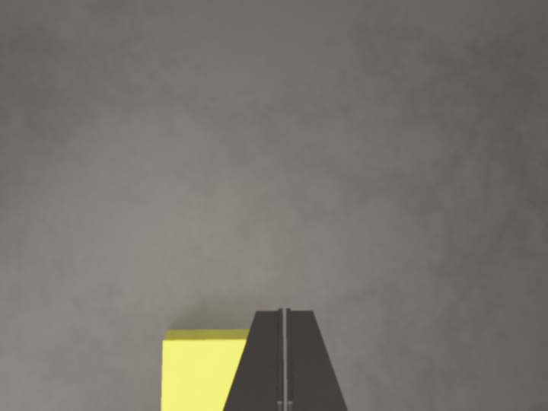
<question>What is the separation between the fingertips and the block at (199, 367)? Round it.</question>
<answer>About 0.12 m from the block at (199, 367).</answer>
<question>how far forward must the claw go to be level with point (2, 36)
Round it.</question>
<answer>Approximately 0.15 m.</answer>
<question>Figure out whether point (386, 24) lies left or right of the hand.</question>
<answer>My answer: right.</answer>
<question>Please say distance from gripper finger tip until point (428, 17). Round it.</question>
<answer>0.22 m in a straight line.</answer>
<question>Before approaching point (2, 36), how far must I move horizontally and vertically to be lined up? Round it.</question>
<answer>Move the gripper 0.14 m left and 0.07 m up.</answer>
<question>As the gripper's camera sees it, which way, up or down, to aim at point (386, 24)?</question>
<answer>Shift up.</answer>
